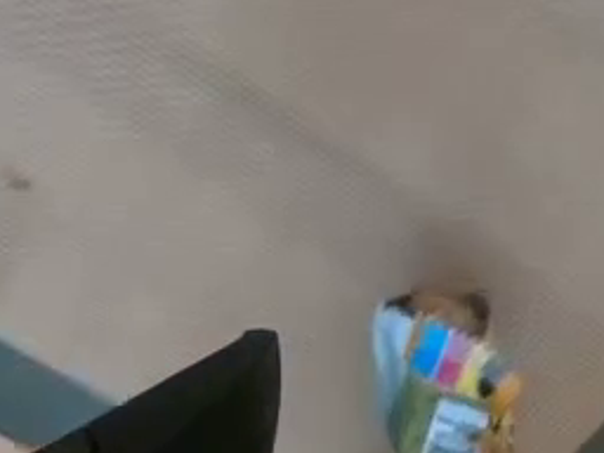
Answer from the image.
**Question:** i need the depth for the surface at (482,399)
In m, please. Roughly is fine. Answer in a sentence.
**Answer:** The photo places the surface at (482,399) at a depth of 0.15 meters.

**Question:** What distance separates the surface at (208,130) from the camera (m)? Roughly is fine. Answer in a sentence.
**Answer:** The surface at (208,130) appears at a camera distance of 0.16 meters.

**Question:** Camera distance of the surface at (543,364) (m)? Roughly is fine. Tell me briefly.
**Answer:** The camera depth at the surface at (543,364) is 0.17 meters.

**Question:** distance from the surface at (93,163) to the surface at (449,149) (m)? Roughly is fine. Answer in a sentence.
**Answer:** A string stretched from the surface at (93,163) to the surface at (449,149) would measure 0.08 meters.

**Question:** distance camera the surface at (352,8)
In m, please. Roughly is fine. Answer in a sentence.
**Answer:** By my estimate, the surface at (352,8) is 0.15 meters from the camera.

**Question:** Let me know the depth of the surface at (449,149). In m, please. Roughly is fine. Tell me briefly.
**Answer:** The surface at (449,149) is at a depth of 0.16 meters.

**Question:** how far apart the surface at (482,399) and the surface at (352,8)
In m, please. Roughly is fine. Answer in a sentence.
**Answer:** The surface at (482,399) and the surface at (352,8) are 0.08 meters apart.

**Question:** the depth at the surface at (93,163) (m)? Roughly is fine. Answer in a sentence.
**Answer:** Relative to the camera, the surface at (93,163) sits at a depth of 0.17 meters.

